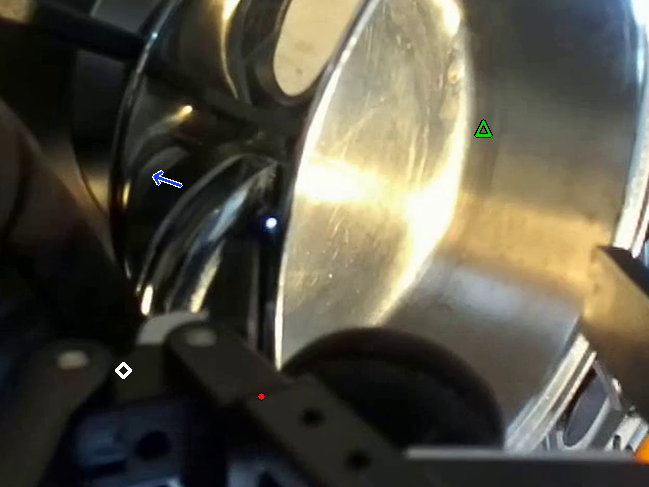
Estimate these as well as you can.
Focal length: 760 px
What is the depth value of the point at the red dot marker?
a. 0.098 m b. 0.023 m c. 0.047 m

a

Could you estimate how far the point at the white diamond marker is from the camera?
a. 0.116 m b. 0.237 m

a

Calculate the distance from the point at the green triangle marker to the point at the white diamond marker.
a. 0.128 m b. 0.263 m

b

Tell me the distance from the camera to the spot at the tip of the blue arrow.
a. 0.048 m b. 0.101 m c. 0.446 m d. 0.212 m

d

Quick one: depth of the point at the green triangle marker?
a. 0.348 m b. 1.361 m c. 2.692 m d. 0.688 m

a

